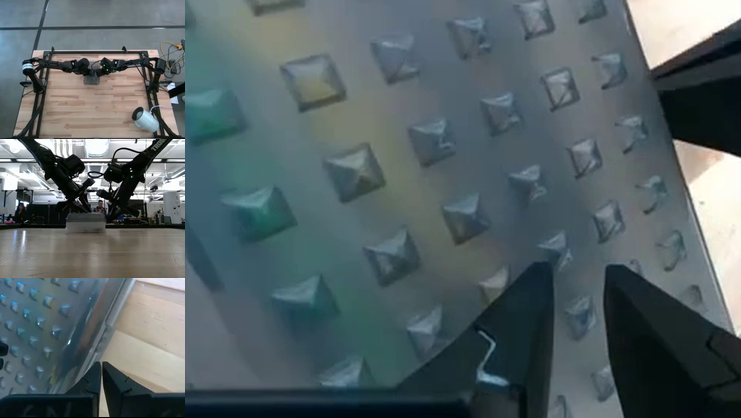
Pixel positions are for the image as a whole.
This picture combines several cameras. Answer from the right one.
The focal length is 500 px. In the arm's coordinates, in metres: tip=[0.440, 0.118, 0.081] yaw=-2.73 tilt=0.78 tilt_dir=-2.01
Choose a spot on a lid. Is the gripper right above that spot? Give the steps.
Lid: at (392, 148)
Spot straight below the gripper: (518, 282)
Offset right in the image ≈ -0.033 m
Offset up in the image ≈ 0.031 m
Image right, in the arm's axes = (cos(yaw), sin(yaw)) = (cos(-2.73), sin(-2.73)) = (-0.916, -0.400)
Image up, in the arm's axes = (-sin(yaw), cos(yaw)) = (0.400, -0.916)
Move = offset right × image right + offset up × image up = -0.033 × (-0.916, -0.400) + 0.031 × (0.400, -0.916) = (0.043, -0.015) m
New position = tip + move = (0.440, 0.118) + (0.043, -0.015) = (0.483, 0.103) m
Distance to move = √(0.043² + (-0.015)²) = 0.046 m
Lined up (within 0.02 m)? 0.046 ≥ 0.02, so no
